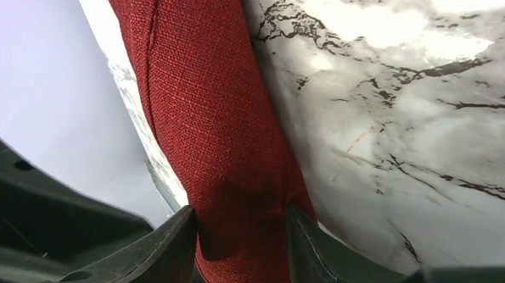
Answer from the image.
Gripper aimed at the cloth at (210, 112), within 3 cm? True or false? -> false
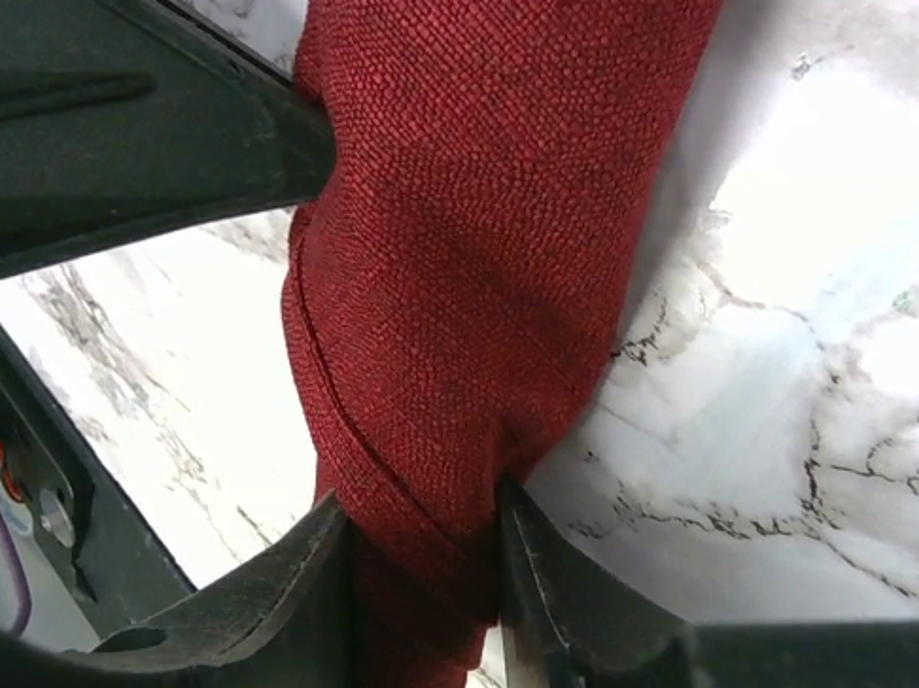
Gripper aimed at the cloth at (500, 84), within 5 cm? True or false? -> false
